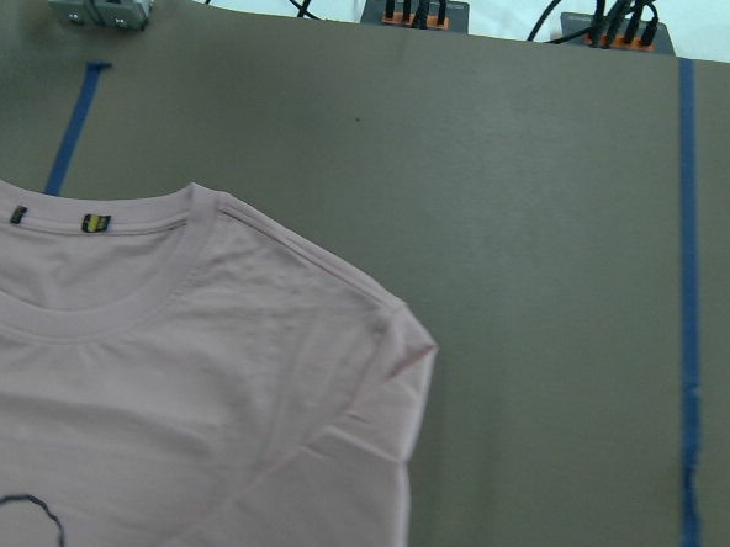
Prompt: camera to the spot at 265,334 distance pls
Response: 13.2 inches

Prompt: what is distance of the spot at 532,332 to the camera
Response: 13.3 inches

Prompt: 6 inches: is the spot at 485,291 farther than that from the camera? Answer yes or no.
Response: Yes

